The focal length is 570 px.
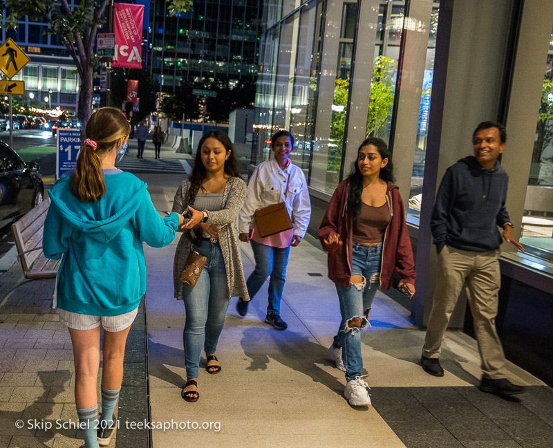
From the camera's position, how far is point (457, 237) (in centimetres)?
455

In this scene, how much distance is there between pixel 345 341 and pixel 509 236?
1537mm

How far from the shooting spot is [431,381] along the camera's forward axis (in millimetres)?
4730

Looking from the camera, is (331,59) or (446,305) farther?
(331,59)

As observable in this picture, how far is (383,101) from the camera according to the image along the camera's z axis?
378 inches

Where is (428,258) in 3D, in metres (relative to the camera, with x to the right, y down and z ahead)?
(1.55, 0.35, 5.84)

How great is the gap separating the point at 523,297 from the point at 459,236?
1.11 metres

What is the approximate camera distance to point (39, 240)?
20.6ft

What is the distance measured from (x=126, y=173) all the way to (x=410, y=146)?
6378 millimetres

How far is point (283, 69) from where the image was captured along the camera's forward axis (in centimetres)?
1686

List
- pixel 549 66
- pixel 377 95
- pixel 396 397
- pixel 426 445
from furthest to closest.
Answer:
pixel 377 95 → pixel 549 66 → pixel 396 397 → pixel 426 445

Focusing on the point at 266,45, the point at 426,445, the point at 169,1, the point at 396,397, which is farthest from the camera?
the point at 266,45

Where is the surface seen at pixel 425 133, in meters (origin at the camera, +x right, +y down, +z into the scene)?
(2.18, -1.33, 8.39)

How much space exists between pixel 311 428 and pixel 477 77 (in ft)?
12.3

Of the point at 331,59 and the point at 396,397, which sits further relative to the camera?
the point at 331,59

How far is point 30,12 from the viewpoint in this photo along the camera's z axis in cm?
1543

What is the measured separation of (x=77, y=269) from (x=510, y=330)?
13.1ft

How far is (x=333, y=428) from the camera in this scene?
384 cm

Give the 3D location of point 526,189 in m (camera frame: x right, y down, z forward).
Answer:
(2.45, -0.34, 5.63)

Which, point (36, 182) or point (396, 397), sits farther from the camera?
point (36, 182)

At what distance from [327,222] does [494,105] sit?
246cm

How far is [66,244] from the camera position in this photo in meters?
3.00

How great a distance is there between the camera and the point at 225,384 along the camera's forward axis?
14.5ft
